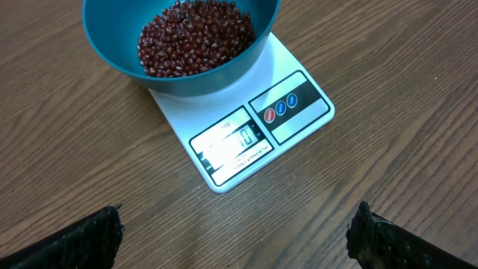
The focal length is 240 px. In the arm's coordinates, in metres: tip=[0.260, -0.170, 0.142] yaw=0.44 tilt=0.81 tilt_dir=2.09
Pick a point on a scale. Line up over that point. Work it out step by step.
Scale: at (237, 125)
Going straight down, the gripper lands at: (250, 223)
Gap right in the picture ≈ -0.011 m
Gap up in the picture ≈ 0.094 m
Picture right, in the arm's axes = (cos(yaw), sin(yaw)) = (cos(0.44), sin(0.44)) = (0.905, 0.426)
Picture up, in the arm's axes = (-sin(yaw), cos(yaw)) = (-0.426, 0.905)
Move = gap right × picture right + gap up × picture up = -0.011 × (0.905, 0.426) + 0.094 × (-0.426, 0.905) = (-0.050, 0.080) m
Target = tip + move = (0.260, -0.170) + (-0.050, 0.080) = (0.210, -0.090) m
Distance to move = √((-0.050)² + 0.080²) = 0.094 m
Lined up to begin with (within 0.02 m)? 0.094 ≥ 0.02, so no
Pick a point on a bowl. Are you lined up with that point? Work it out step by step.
Bowl: at (115, 18)
Going straight down, the gripper lands at: (250, 223)
Gap right in the picture ≈ -0.128 m
Gap up in the picture ≈ 0.185 m
Picture right, in the arm's axes = (cos(yaw), sin(yaw)) = (cos(0.44), sin(0.44)) = (0.905, 0.426)
Picture up, in the arm's axes = (-sin(yaw), cos(yaw)) = (-0.426, 0.905)
Move = gap right × picture right + gap up × picture up = -0.128 × (0.905, 0.426) + 0.185 × (-0.426, 0.905) = (-0.195, 0.113) m
Target = tip + move = (0.260, -0.170) + (-0.195, 0.113) = (0.065, -0.057) m
Distance to move = √((-0.195)² + 0.113²) = 0.225 m
Lined up (within 0.02 m)? 0.225 ≥ 0.02, so no
